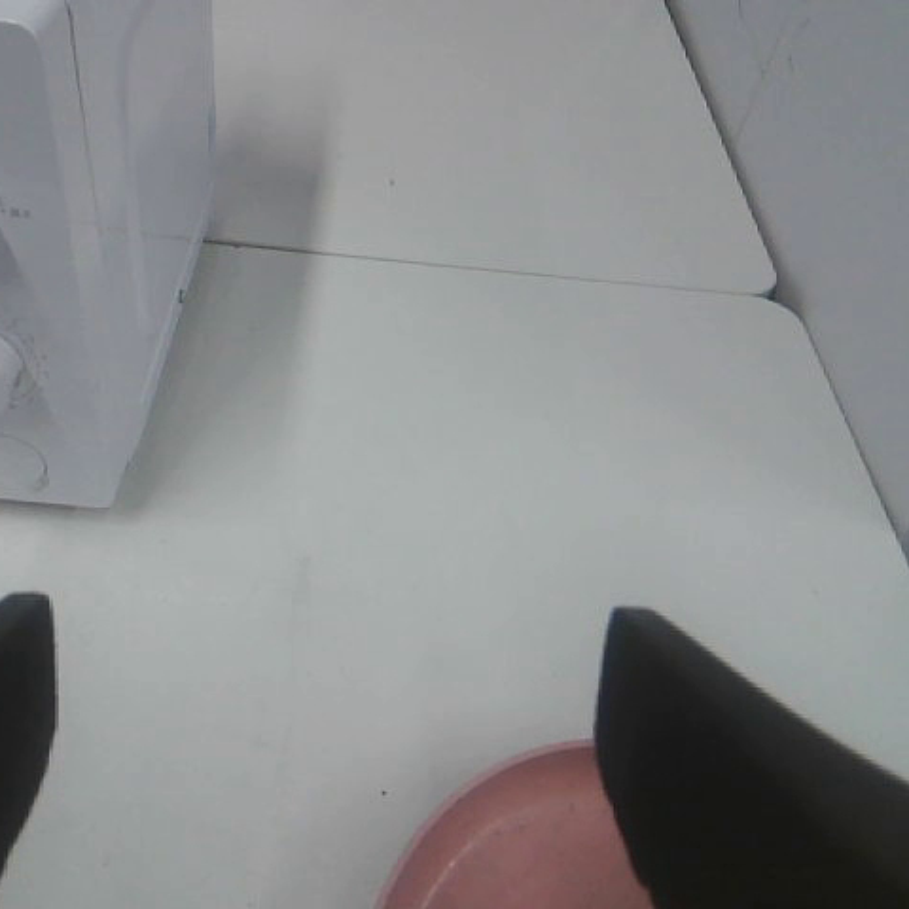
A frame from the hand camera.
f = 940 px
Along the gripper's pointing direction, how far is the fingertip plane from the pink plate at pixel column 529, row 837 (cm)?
18.3cm

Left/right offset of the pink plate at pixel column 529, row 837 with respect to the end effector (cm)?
right 7.7cm

